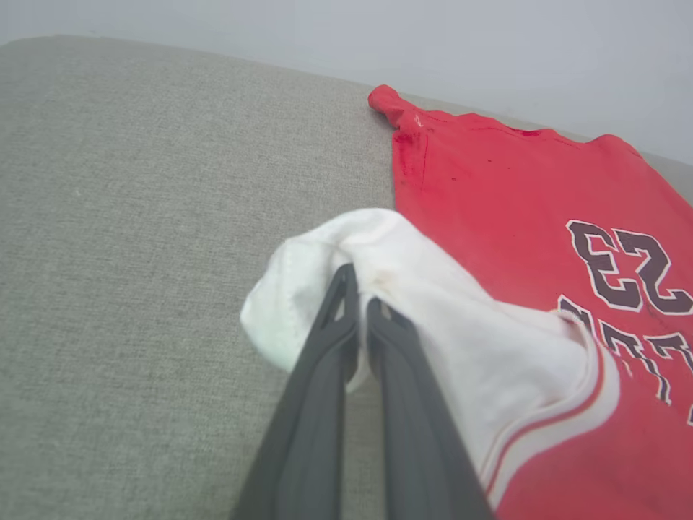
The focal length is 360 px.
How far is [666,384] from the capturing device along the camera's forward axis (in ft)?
0.63

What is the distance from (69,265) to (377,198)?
0.18 meters

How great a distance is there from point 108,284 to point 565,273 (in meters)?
0.28

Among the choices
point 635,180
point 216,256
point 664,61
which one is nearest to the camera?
point 216,256

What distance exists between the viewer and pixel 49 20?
19.97 inches

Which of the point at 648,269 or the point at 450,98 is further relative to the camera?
the point at 450,98

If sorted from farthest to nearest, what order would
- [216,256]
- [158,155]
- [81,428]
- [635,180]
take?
[635,180] → [158,155] → [216,256] → [81,428]

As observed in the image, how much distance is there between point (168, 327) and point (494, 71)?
0.58 m

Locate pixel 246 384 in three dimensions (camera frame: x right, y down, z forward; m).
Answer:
(-0.046, 0.057, 0.168)

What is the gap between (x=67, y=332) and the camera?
169 mm

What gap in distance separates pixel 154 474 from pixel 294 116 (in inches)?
10.58

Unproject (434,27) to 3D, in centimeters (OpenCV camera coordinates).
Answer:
(12.7, -33.8, 48.9)

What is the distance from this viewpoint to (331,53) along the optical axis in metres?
0.52

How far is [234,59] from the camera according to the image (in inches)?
14.60

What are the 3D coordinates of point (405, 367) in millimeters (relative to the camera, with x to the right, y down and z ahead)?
(11, 21, 69)

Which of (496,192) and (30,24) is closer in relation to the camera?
(496,192)

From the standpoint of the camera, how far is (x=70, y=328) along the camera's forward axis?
17.1 centimetres

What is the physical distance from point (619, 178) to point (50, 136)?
1.620 ft

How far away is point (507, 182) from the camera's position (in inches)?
11.72

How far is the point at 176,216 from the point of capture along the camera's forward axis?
0.22 meters

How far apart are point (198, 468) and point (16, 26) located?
0.71 meters

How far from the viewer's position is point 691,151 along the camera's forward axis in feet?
2.00
